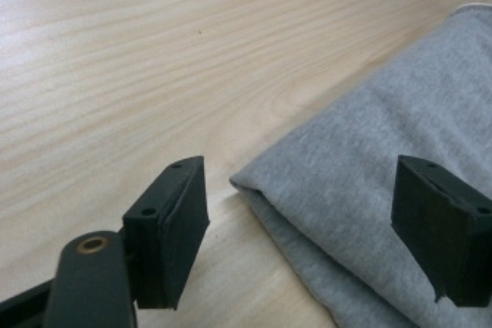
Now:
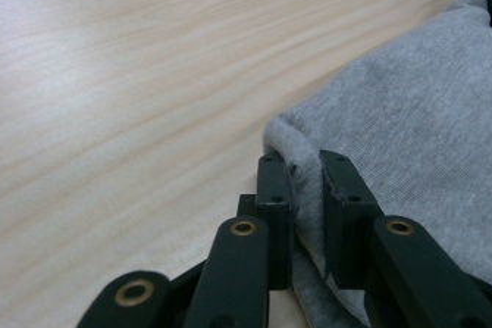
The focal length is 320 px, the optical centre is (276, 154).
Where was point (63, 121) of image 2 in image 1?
[16, 7]
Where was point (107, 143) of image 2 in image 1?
[52, 24]
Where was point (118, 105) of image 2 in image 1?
[62, 2]
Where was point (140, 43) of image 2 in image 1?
out of view
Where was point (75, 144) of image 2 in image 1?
[26, 22]
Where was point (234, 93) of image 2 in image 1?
[156, 6]
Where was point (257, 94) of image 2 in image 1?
[174, 9]
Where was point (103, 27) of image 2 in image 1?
out of view
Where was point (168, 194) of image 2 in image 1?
[95, 58]
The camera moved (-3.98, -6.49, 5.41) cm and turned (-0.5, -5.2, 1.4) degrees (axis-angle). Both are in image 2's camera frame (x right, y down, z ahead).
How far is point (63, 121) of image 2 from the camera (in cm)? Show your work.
In image 1: (16, 7)
Lens distortion: small
Corrected for the turn = (16, 7) rotated by (0.5, 5.2, -1.4) degrees = (57, 19)
Parallax in y = 19 - 121 = -102 px
Pixels from centre = 19 - 154 = -135 px
Depth = (focal length · move down - pixels from centre · move ahead) / parallax = (320 · (-6.49) - (-135) · 5.41) / (-102) = (-2076.8 - (-730.35)) / (-102) = -1346.45 / (-102) = 13.2 cm
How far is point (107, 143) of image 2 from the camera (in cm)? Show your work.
In image 1: (52, 24)
Lens distortion: small
Corrected for the turn = (52, 24) rotated by (0.5, 5.2, -1.4) degrees = (89, 33)
Parallax in y = 33 - 143 = -110 px
Pixels from centre = 33 - 154 = -121 px
Depth = (focal length · move down - pixels from centre · move ahead) / parallax = (320 · (-6.49) - (-121) · 5.41) / (-110) = (-2076.8 - (-654.61)) / (-110) = -1422.19 / (-110) = 12.9 cm
